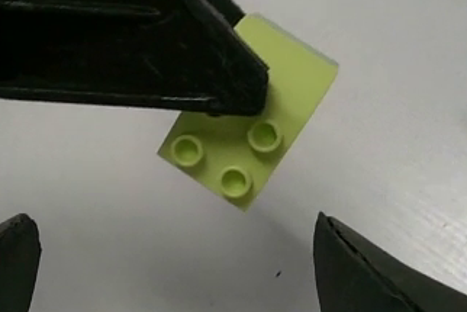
**Does the ray from the fingers go within 0.04 metres of the yellow-green lego at pixel column 229, row 154?**
yes

